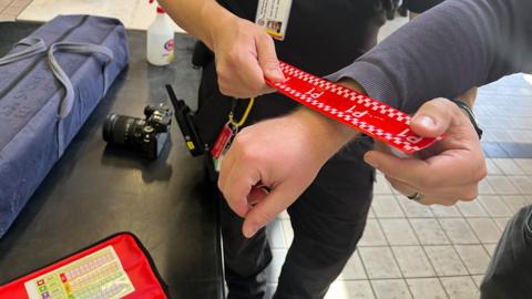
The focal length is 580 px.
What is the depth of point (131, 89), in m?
1.363
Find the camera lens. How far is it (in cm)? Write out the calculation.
Location: (123, 130)
Edge pixels: (103, 127), (141, 133)
Span in the image = sqrt((141 - 103)**2 + (133 - 127)**2) = 38 px
Physical span ~ 7.5 cm
Depth = focal length * physical span / span in the image = 580 * 7.5 / 38 = 114.5 cm
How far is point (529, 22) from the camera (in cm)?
77.7
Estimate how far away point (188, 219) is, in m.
1.060
